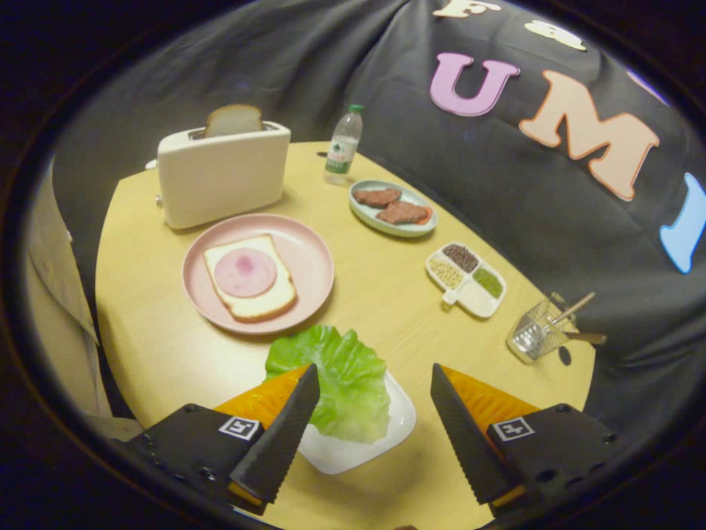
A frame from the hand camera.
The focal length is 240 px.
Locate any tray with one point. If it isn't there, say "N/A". (357, 449)
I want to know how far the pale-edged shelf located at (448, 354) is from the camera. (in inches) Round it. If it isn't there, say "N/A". N/A
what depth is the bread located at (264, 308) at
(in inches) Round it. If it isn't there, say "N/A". 10
